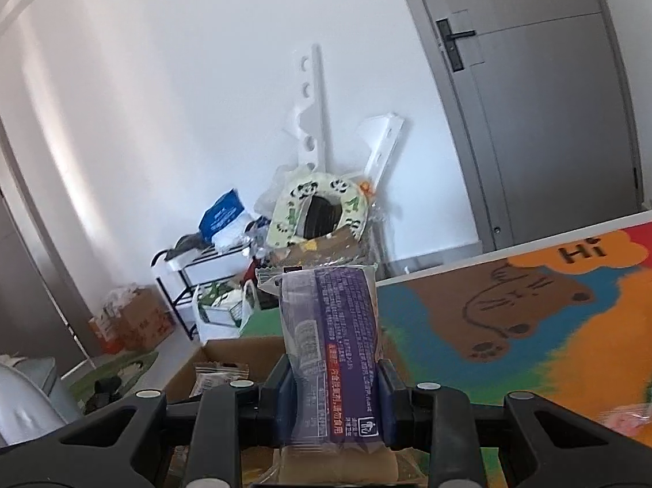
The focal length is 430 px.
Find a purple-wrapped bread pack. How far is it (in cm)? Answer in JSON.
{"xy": [350, 342], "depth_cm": 13.1}
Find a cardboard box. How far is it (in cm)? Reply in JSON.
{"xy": [145, 321], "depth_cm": 232.7}
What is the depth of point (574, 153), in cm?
166.9
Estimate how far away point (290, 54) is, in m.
1.711
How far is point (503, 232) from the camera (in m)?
1.903
